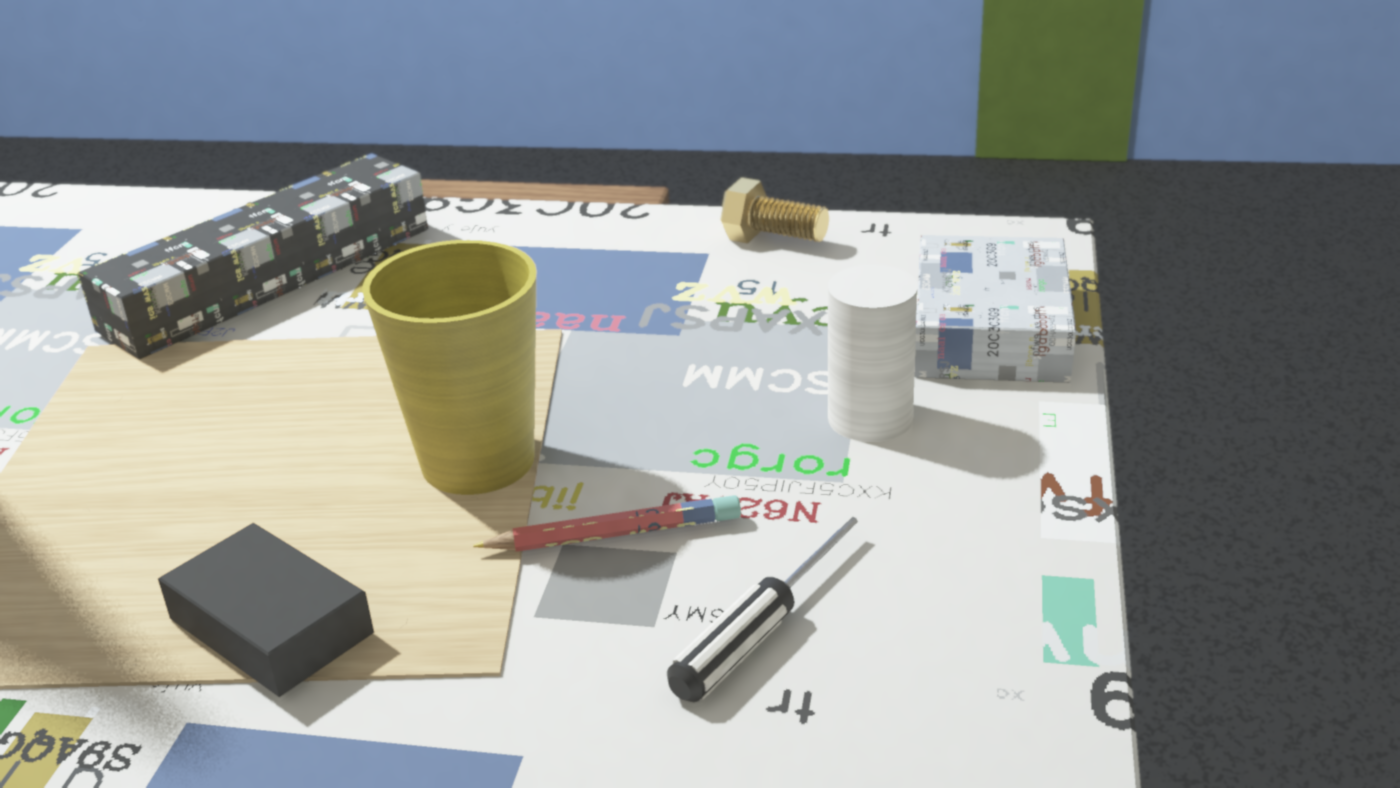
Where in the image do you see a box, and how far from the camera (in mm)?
(267, 607), 577 mm

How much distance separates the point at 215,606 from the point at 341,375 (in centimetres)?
20.3

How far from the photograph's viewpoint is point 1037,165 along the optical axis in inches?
115.33

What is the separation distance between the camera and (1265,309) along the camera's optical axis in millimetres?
2429

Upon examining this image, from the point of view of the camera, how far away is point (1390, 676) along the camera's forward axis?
1.73 meters

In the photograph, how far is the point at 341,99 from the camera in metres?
3.14

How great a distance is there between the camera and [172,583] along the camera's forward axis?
1.944 feet

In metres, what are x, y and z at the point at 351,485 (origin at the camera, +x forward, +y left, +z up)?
(0.681, 0.156, -0.041)

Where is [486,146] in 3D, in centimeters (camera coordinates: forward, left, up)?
(313.8, 44.0, 51.0)

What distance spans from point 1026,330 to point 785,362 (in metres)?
0.12

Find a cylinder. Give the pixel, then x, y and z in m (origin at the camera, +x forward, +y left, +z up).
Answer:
(871, 352), at (0.668, -0.075, 0.018)

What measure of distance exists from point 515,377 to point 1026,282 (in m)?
0.27

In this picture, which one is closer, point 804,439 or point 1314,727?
point 804,439

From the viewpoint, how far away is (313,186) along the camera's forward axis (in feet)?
2.85

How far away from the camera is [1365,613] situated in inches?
71.51

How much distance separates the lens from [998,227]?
0.87 metres

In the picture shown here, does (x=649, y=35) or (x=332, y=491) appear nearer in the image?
(x=332, y=491)

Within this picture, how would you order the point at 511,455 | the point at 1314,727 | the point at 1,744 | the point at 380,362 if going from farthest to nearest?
the point at 1314,727 > the point at 380,362 > the point at 511,455 > the point at 1,744

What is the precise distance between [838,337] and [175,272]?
0.35 m
